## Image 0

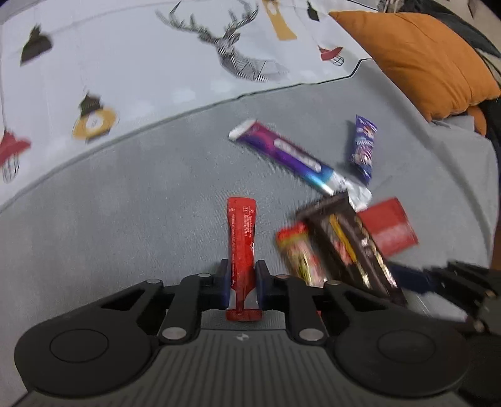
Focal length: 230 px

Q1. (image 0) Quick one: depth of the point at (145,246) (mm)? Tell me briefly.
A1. Maybe 169 mm.

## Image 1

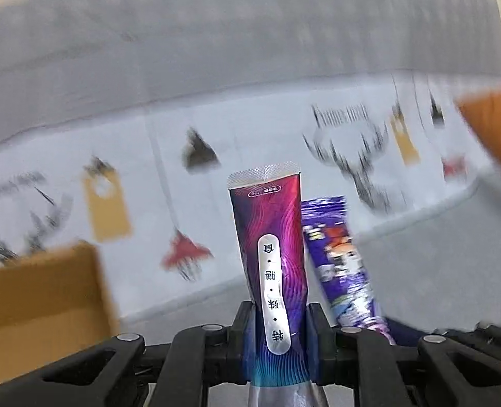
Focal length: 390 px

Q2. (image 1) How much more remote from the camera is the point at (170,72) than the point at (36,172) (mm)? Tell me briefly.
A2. Approximately 87 mm.

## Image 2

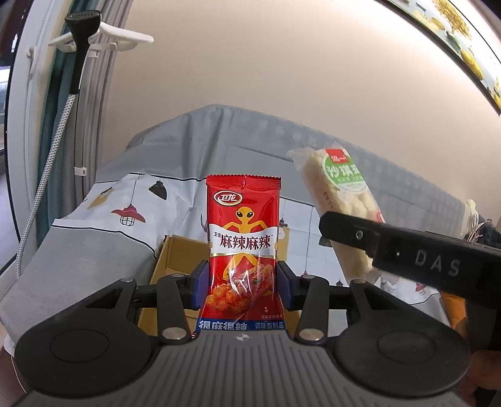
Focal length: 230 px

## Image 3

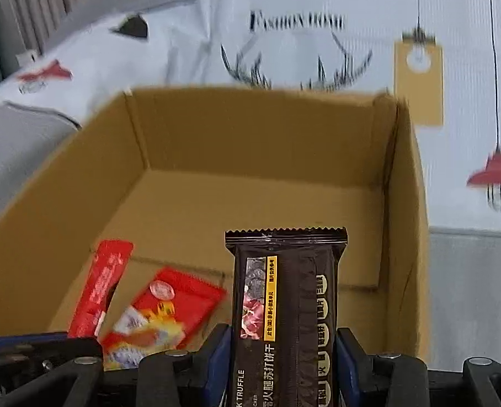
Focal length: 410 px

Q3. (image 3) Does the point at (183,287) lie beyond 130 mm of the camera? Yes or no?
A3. yes

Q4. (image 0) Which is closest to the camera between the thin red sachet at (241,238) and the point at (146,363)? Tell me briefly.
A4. The point at (146,363), it seems.

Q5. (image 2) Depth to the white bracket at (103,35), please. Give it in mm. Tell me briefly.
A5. Depth: 424 mm.

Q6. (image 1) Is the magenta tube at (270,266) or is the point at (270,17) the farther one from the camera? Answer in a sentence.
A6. The farther one is the point at (270,17).

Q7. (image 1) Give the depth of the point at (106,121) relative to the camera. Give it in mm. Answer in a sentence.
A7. The depth is 589 mm.

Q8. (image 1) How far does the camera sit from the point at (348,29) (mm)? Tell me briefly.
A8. Maybe 735 mm.

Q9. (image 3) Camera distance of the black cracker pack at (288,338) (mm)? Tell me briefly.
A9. Approximately 129 mm.

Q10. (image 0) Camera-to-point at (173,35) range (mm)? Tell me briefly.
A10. 273 mm.

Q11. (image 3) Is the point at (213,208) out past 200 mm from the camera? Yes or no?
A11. yes

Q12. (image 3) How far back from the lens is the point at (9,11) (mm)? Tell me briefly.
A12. Looks like 648 mm.

